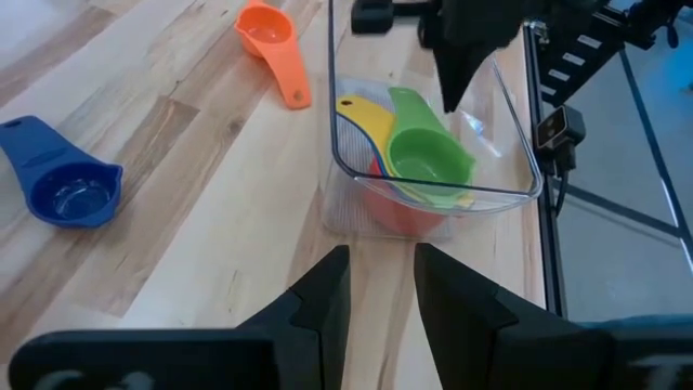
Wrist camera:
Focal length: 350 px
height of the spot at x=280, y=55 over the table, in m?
About 0.025 m.
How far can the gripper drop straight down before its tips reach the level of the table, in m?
About 0.169 m.
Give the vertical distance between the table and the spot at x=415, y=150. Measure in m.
About 0.053 m.
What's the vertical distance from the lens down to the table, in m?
About 0.265 m.
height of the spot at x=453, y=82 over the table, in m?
About 0.088 m.
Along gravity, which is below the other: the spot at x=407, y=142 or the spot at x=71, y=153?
The spot at x=71, y=153.
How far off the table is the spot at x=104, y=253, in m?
About 0.000 m.
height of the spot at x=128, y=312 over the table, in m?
About 0.000 m.
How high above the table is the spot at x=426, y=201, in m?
About 0.069 m.
